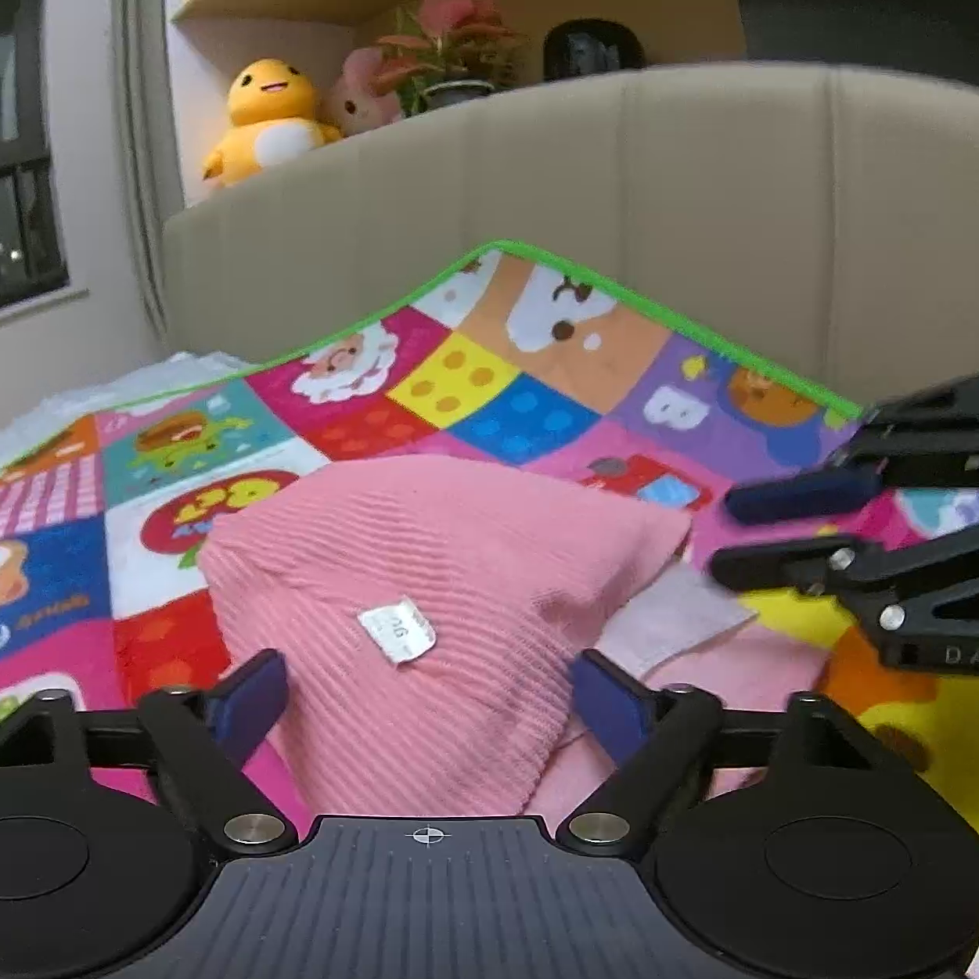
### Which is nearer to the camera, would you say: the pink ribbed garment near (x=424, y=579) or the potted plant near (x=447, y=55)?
the pink ribbed garment

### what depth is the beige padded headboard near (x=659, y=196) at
approximately 16.8 inches

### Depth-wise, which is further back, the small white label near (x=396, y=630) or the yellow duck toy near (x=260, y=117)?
the yellow duck toy

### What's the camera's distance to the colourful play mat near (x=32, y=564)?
approximately 14.9 inches

